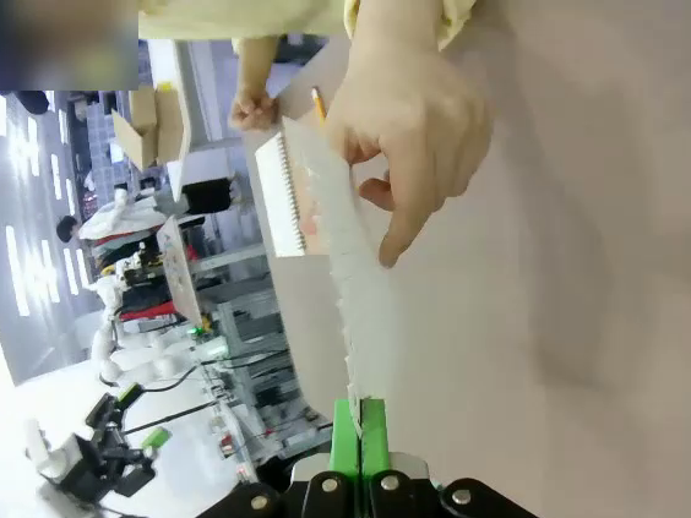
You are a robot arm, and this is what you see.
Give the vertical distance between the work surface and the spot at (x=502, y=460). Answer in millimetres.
0 millimetres
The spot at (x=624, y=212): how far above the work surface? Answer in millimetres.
0 millimetres
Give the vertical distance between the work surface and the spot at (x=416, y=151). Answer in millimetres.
139 millimetres
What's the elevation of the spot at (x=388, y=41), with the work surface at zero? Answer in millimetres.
127 millimetres
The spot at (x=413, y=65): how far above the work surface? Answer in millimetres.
123 millimetres
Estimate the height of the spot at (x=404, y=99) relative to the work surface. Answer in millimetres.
138 millimetres
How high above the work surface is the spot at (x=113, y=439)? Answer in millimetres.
379 millimetres
